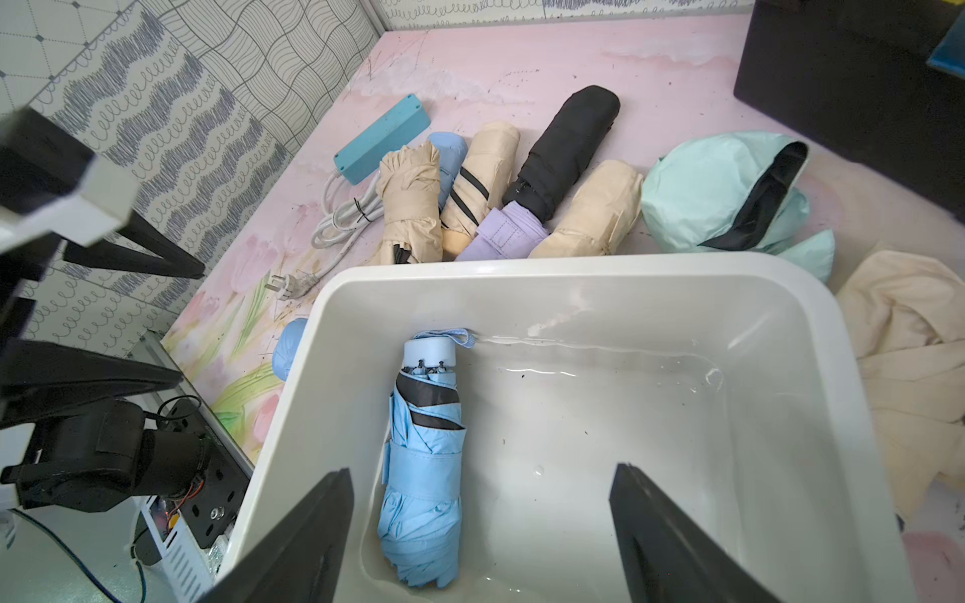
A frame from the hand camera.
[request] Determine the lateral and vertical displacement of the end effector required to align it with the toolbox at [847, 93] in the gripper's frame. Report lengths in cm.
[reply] 28.4 cm right; 10.2 cm up
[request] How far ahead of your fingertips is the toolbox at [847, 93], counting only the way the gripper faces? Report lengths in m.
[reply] ~0.238 m
